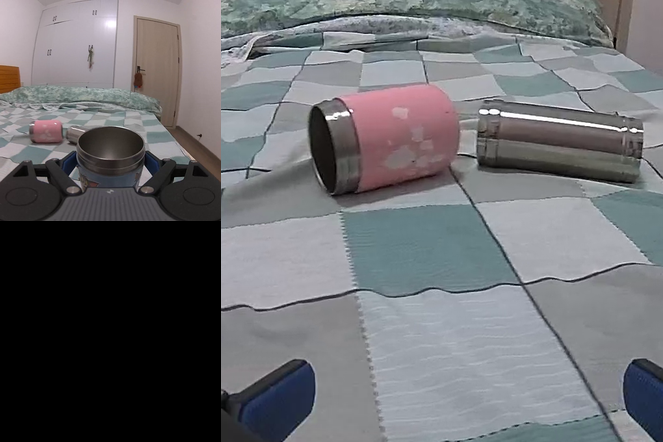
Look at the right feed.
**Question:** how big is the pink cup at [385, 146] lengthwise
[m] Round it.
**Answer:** Around 0.13 m

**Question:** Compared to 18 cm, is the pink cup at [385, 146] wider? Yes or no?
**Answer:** No

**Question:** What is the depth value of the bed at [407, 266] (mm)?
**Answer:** Around 307 mm

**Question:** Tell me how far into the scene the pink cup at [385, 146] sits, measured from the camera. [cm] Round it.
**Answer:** Around 37 cm

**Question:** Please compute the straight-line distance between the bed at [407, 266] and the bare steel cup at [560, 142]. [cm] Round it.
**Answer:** Around 20 cm

